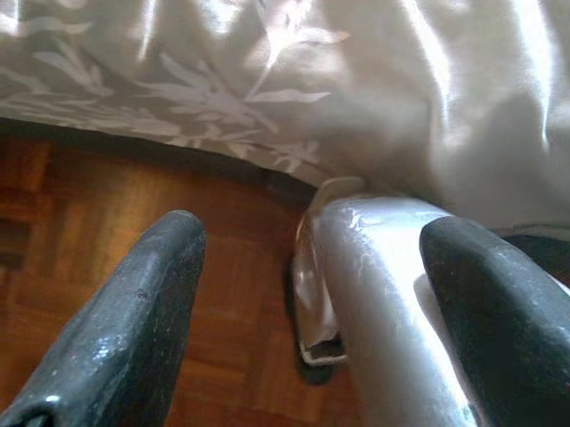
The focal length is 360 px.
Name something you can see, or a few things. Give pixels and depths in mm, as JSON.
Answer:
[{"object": "wooden floor", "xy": [106, 204], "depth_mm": 590}]

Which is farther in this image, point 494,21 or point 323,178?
point 323,178

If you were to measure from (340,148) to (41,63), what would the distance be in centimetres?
17.9

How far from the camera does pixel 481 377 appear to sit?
0.240 feet

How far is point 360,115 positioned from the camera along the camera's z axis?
18.4 centimetres

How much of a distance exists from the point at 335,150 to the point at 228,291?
40.1 centimetres

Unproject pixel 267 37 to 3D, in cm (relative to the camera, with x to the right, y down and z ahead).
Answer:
(-0.8, -7.7, 15.8)

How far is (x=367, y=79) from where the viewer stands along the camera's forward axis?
0.532 ft

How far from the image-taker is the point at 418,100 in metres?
0.164

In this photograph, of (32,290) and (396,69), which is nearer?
(396,69)

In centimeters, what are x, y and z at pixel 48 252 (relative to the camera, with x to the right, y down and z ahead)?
(-39.1, 6.6, 58.9)

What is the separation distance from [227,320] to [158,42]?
1.642 ft

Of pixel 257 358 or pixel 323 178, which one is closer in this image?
pixel 323 178

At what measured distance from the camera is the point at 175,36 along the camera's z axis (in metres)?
0.159

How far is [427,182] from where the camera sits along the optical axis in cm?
20.9

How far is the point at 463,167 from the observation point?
187mm

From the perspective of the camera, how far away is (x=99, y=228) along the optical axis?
0.590 metres

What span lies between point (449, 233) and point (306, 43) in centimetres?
11.0
